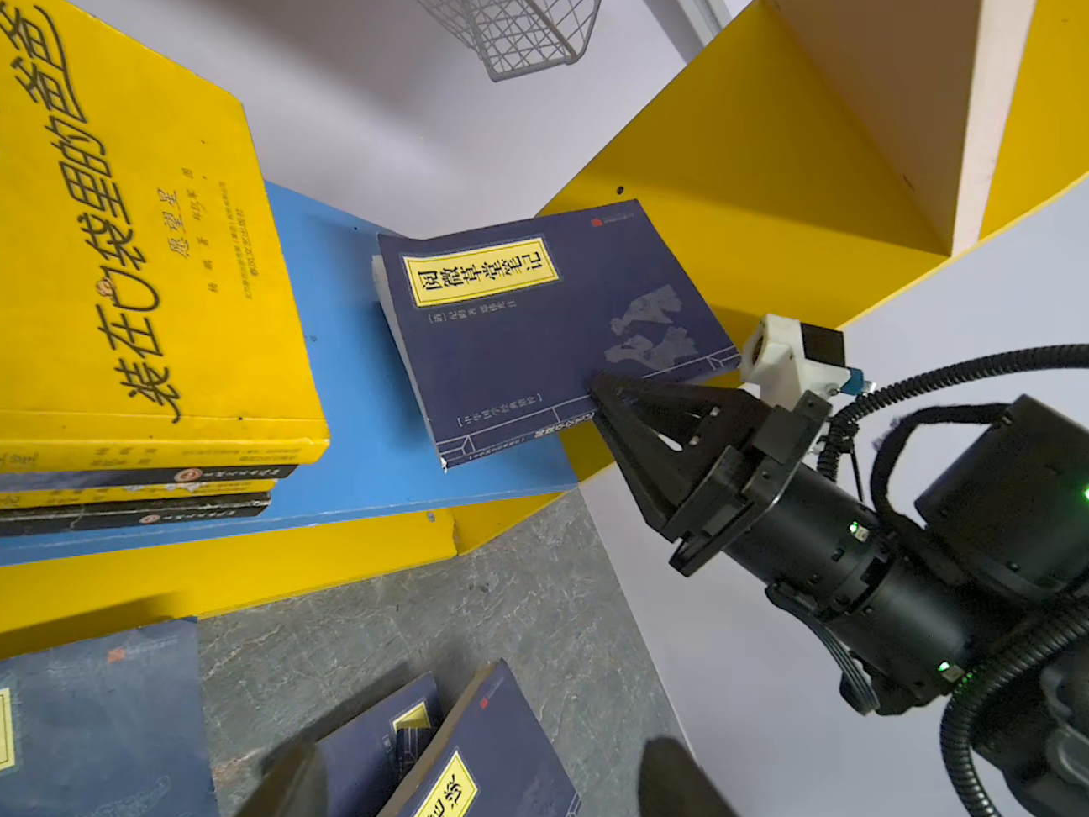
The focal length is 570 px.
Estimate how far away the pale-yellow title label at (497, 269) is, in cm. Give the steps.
True span: about 8.2 cm
Opposite edges: (410, 282), (552, 262)
Span in pixels = sqrt((552 - 410)^2 + (282 - 262)^2) = 143 px
Depth = focal length * true span / span in pixels = 570 * 8.2 / 143 = 32.7 cm
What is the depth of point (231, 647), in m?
0.34
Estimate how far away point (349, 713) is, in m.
0.38
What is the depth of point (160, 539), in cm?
20.7
